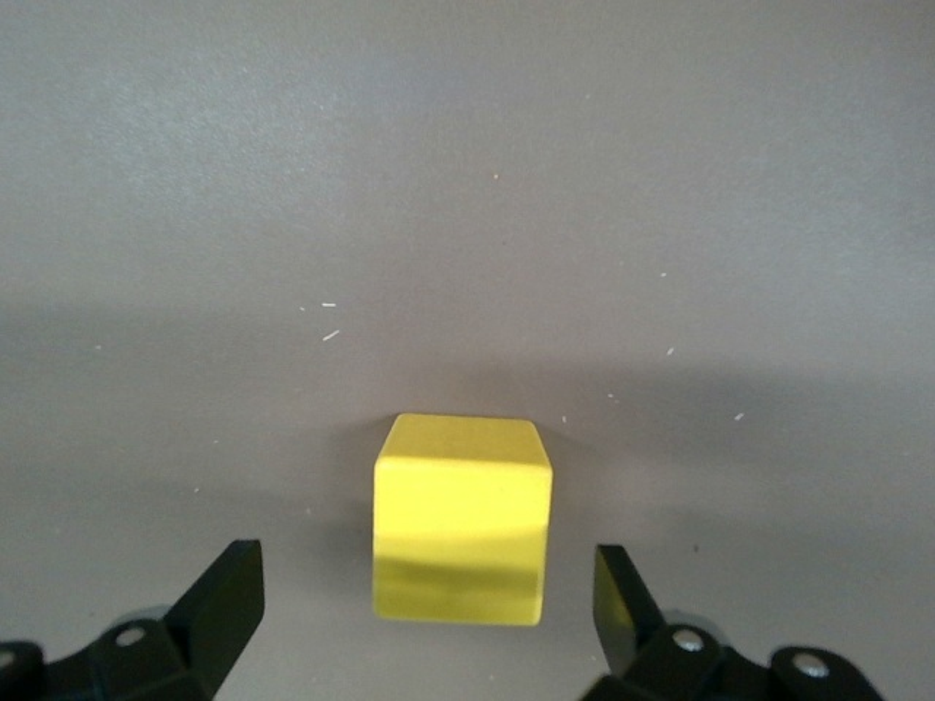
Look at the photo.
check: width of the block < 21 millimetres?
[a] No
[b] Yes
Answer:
a
